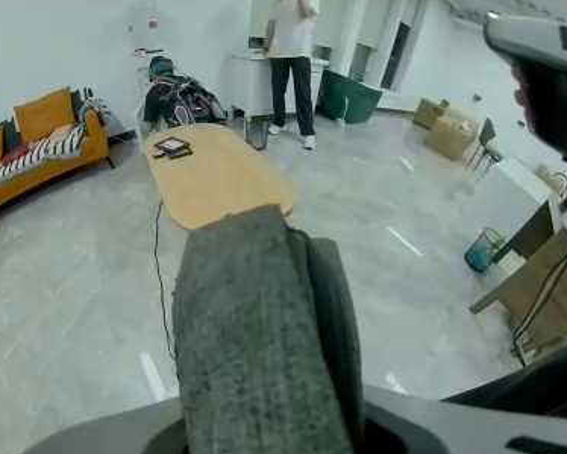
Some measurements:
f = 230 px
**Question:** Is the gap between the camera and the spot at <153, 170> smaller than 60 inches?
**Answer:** Yes

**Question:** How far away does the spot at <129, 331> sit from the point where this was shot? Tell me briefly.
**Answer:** Close to 32.2 inches.

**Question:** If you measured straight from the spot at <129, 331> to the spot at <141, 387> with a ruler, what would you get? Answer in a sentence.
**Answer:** They're about 10.1 inches apart.

